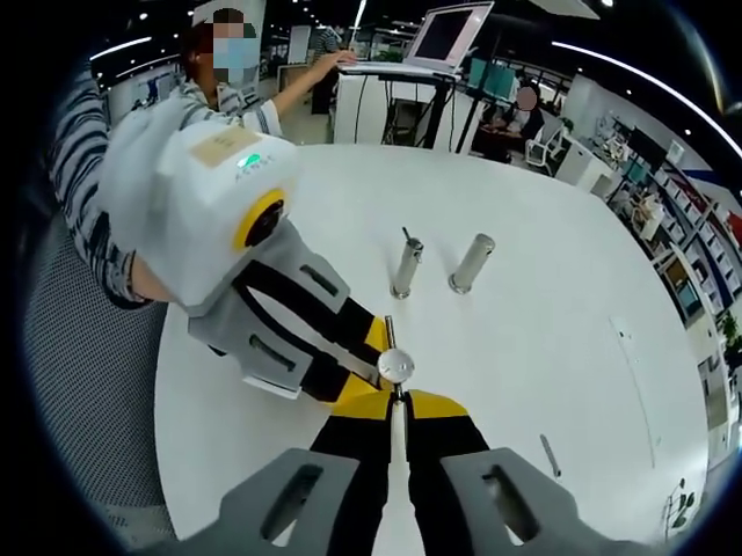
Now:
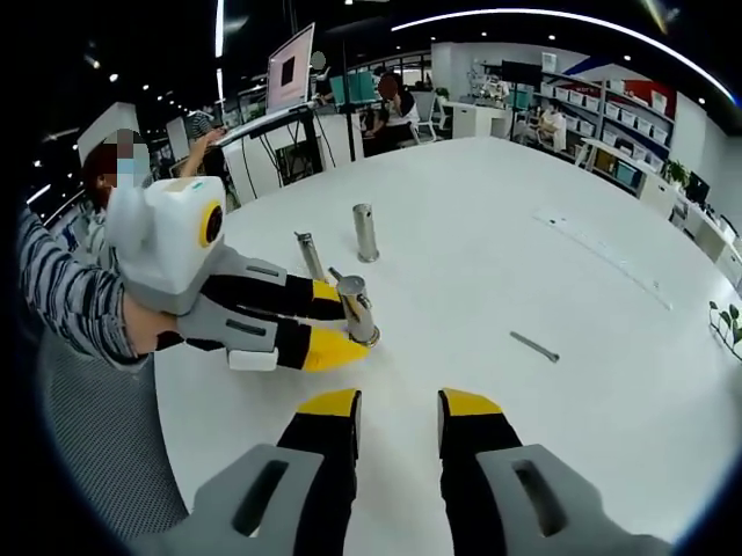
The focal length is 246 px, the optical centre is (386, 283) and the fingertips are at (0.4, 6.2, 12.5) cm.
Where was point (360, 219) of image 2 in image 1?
[477, 250]
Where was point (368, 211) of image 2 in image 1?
[490, 249]
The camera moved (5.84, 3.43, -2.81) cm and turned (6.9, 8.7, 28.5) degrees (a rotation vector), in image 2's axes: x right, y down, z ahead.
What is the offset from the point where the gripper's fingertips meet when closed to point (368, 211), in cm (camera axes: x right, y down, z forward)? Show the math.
Match in image 1: (490, 249)
Lens distortion: too large to triangulate
Depth by eye ≈ 23.6 cm
Right of the camera ≈ -1.8 cm
Down from the camera ≈ -7.1 cm
From the fingertips = (right, down, depth) - fingertips = (-1.8, -7.1, 23.6) - (0.4, 6.2, 12.5) = (-2.2, -13.3, 11.1) cm
Between the fingers? no
